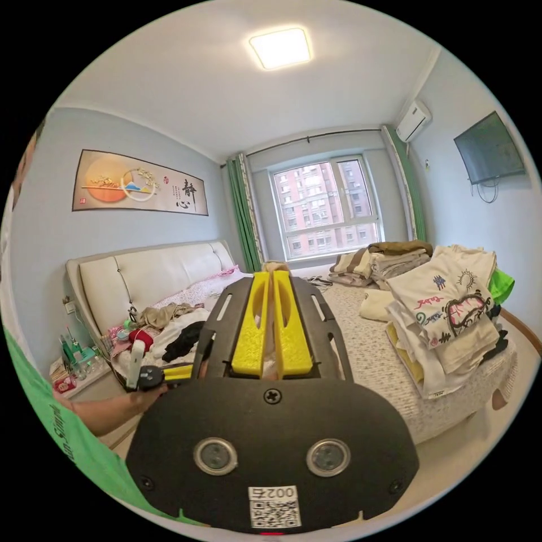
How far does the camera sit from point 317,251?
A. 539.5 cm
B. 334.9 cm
B

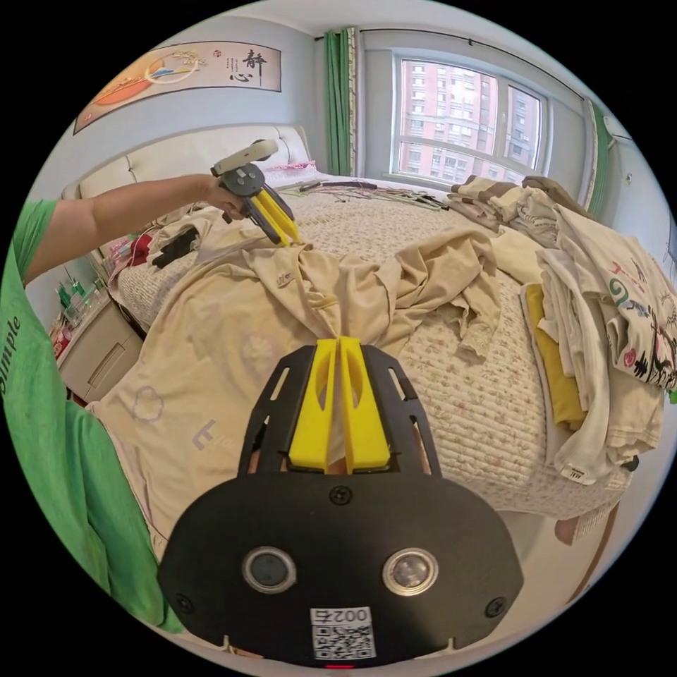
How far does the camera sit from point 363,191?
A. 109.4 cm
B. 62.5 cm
A

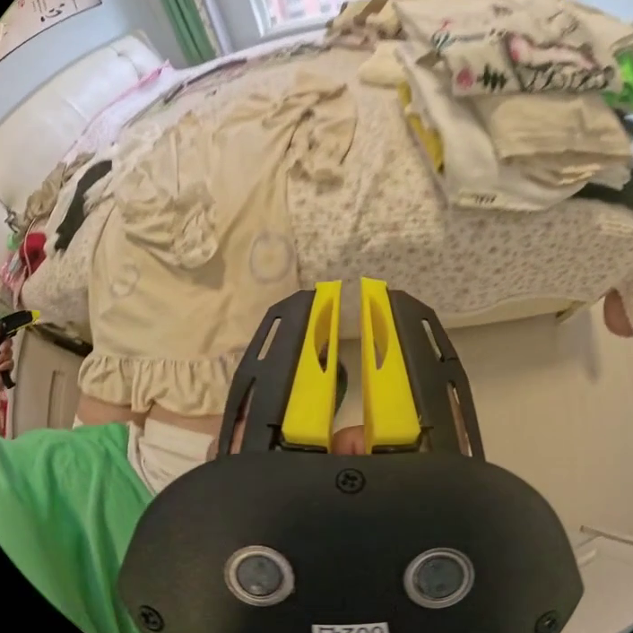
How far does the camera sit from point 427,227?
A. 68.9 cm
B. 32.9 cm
B

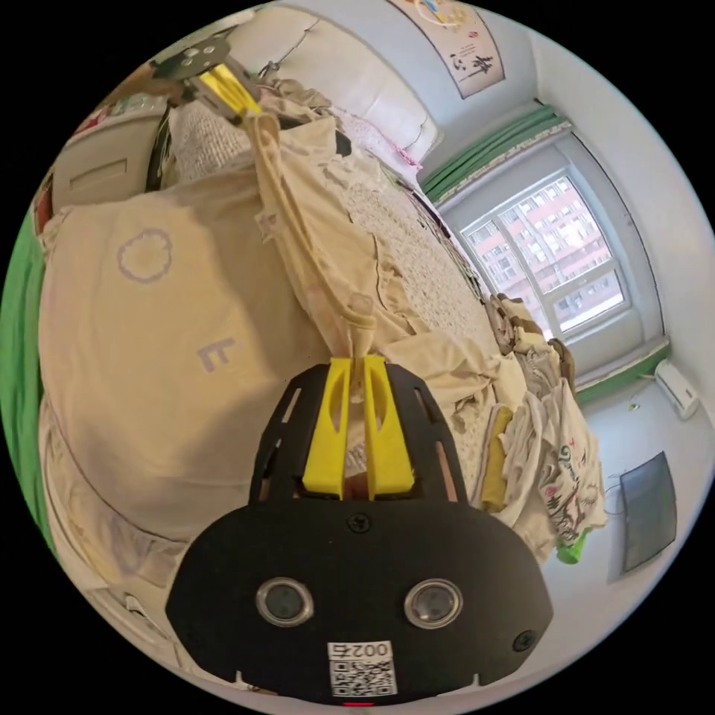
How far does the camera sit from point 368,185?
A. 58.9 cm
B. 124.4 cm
A

